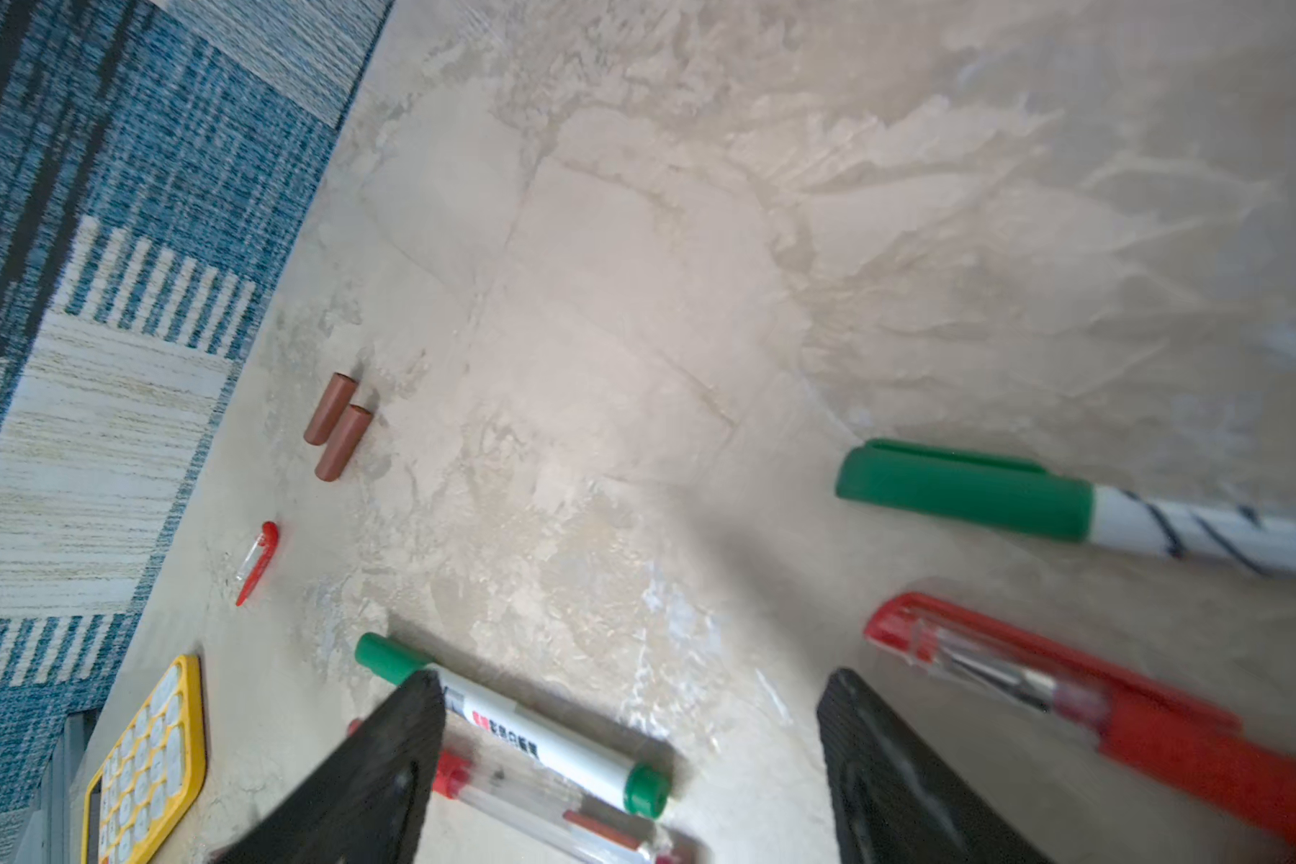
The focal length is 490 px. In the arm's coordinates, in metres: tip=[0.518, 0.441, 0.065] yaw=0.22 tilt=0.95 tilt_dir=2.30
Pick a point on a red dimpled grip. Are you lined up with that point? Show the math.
Red dimpled grip: pixel (1146, 733)
Where the gripper would land if lowered vertically: (711, 677)
Gap right in the picture ≈ 0.079 m
Gap up in the picture ≈ 0.000 m
Picture right, in the arm's axes = (cos(yaw), sin(yaw)) = (cos(0.22), sin(0.22)) = (0.976, 0.218)
Picture up, in the arm's axes = (-sin(yaw), cos(yaw)) = (-0.218, 0.976)
Move = gap right · picture right + gap up · picture up = 0.079 · (0.976, 0.218) + 0.000 · (-0.218, 0.976) = (0.077, 0.017) m
Target = tip + move = (0.518, 0.441) + (0.077, 0.017) = (0.595, 0.458) m
Distance to move = √(0.077² + 0.017²) = 0.079 m
Lined up (within 0.02 m)? 0.079 ≥ 0.02, so no
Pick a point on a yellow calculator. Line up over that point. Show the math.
Yellow calculator: pixel (143, 790)
Where the gripper would land if lowered vertically: (711, 677)
Gap right in the picture ≈ -0.367 m
Gap up in the picture ≈ -0.082 m
Picture right, in the arm's axes = (cos(yaw), sin(yaw)) = (cos(0.22), sin(0.22)) = (0.976, 0.218)
Picture up, in the arm's axes = (-sin(yaw), cos(yaw)) = (-0.218, 0.976)
Move = gap right · picture right + gap up · picture up = -0.367 · (0.976, 0.218) + (-0.082) · (-0.218, 0.976) = (-0.340, -0.160) m
Target = tip + move = (0.518, 0.441) + (-0.340, -0.160) = (0.178, 0.281) m
Distance to move = √((-0.340)² + (-0.160)²) = 0.376 m
Lined up before the move (within 0.02 m)? 0.376 ≥ 0.02, so no
